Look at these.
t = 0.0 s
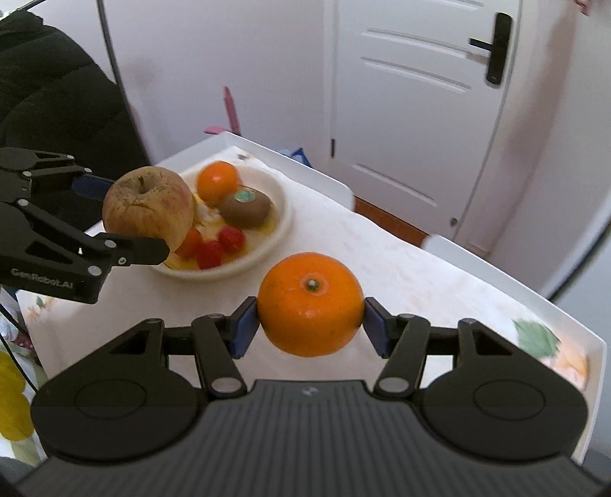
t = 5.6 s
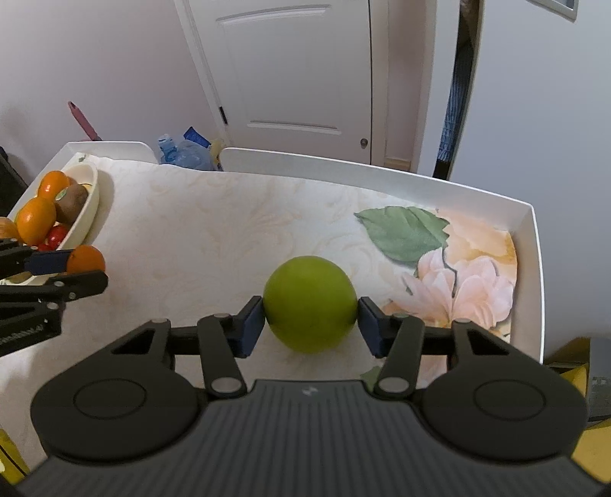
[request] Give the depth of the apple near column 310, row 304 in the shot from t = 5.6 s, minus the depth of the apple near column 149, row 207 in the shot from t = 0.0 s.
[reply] -1.6 inches
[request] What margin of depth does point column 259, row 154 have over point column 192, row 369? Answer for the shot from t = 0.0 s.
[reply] Approx. 8.3 inches
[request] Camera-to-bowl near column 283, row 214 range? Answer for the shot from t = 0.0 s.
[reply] Approx. 12.9 inches
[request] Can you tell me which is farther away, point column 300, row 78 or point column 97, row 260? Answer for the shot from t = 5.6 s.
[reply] Point column 300, row 78
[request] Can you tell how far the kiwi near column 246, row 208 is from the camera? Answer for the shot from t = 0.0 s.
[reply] Approx. 12.6 inches
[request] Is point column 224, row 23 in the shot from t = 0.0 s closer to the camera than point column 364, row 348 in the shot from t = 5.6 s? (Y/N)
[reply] N
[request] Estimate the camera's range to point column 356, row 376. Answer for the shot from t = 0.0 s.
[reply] Approx. 8.8 inches
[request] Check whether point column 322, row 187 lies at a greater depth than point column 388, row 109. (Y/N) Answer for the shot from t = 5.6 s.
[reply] N
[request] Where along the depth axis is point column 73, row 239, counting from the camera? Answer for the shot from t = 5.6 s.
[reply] Approx. 8.7 inches
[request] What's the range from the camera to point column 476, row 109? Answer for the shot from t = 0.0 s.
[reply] Approx. 33.4 inches
